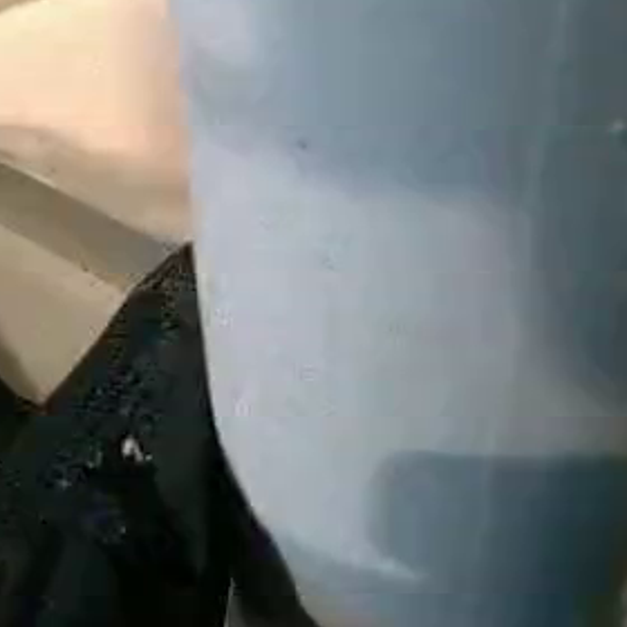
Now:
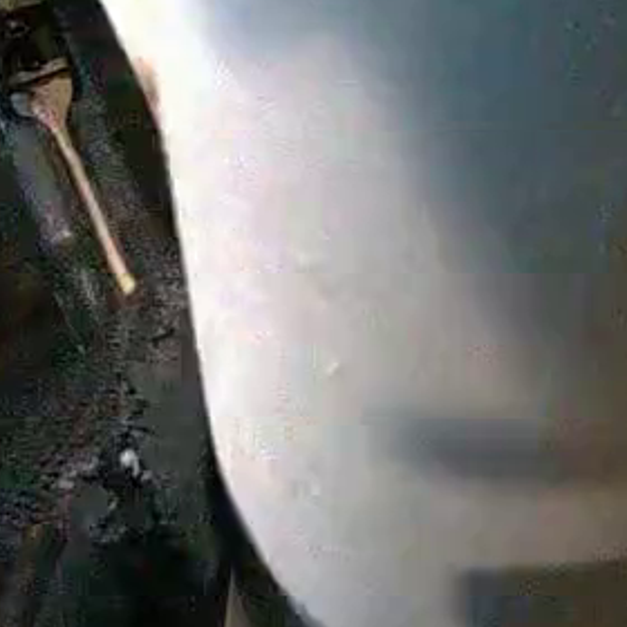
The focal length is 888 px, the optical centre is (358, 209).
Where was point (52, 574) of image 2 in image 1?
on the gripper
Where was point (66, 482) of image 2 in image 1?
on the gripper
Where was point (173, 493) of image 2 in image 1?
on the gripper
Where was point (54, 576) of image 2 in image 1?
on the gripper
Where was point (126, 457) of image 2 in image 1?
on the gripper
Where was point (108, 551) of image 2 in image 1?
on the gripper
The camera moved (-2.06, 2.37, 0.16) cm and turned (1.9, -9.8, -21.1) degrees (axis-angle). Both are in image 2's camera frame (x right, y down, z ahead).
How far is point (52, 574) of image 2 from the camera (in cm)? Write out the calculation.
Match in image 1: it moves with the camera, so can't triangulate
Depth ≈ 6.1 cm
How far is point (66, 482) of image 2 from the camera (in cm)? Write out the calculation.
Match in image 1: it moves with the camera, so can't triangulate
Depth ≈ 6.6 cm
